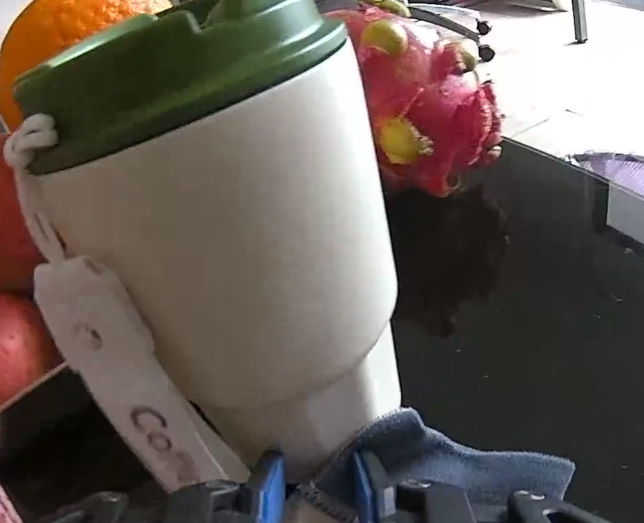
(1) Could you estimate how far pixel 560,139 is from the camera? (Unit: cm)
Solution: 106.6 cm from the camera.
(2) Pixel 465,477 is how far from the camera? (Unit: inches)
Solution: That's 5.8 in.
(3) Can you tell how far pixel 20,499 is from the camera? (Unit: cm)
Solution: The camera is 18.6 cm from pixel 20,499.
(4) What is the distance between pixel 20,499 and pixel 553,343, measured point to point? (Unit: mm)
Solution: They're about 239 mm apart.
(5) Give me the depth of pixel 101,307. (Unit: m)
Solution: Roughly 0.108 m.
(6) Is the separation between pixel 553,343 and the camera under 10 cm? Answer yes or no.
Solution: No.
